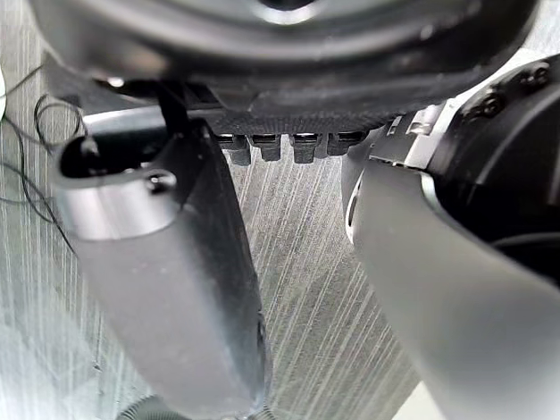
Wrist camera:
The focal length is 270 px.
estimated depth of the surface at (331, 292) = 0.757 m
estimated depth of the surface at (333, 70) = 0.044 m
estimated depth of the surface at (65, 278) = 0.841 m
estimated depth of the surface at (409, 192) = 0.084 m
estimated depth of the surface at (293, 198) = 0.686 m
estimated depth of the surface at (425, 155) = 0.091 m
